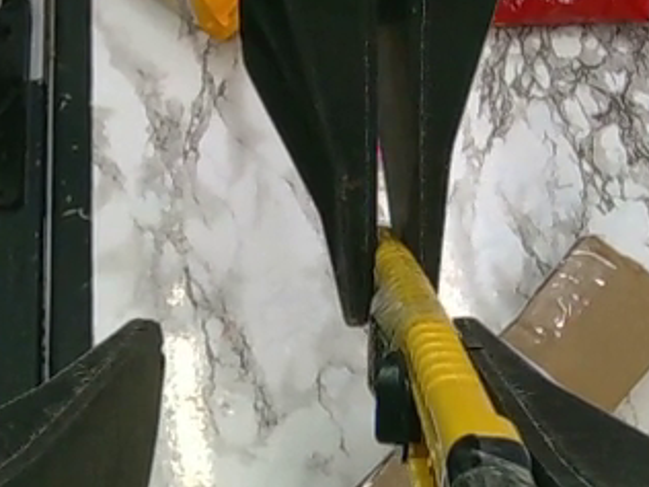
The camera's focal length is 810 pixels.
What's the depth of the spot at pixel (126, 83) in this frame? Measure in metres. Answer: That's 0.625 metres.
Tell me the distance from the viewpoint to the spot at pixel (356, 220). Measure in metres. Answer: Roughly 0.170 metres from the viewpoint.
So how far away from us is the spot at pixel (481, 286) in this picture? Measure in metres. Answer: 0.527 metres or so.
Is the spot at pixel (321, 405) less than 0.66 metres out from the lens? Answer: Yes
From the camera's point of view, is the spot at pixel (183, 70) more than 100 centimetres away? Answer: No
